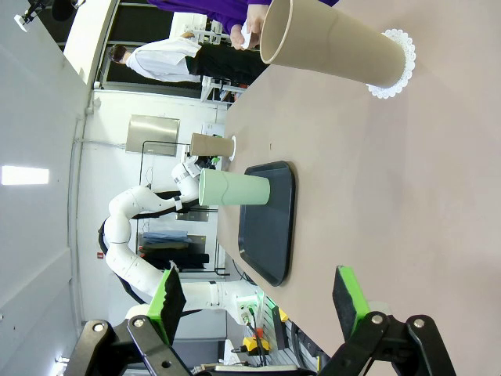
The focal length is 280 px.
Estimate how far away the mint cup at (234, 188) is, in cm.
64.1
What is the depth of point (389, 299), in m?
0.291
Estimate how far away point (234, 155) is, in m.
1.028
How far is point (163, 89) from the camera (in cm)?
426.9
